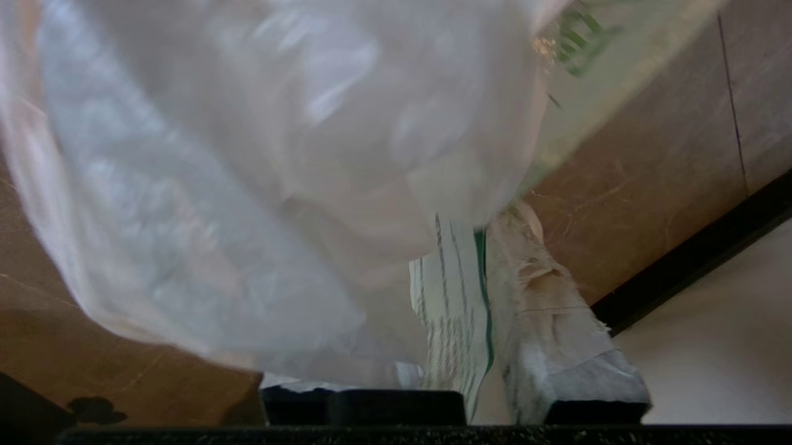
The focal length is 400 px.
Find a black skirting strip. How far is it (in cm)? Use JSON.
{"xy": [763, 211], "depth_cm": 47.3}
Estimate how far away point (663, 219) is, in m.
0.475
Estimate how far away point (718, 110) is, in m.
0.435
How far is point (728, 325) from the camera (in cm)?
41.7
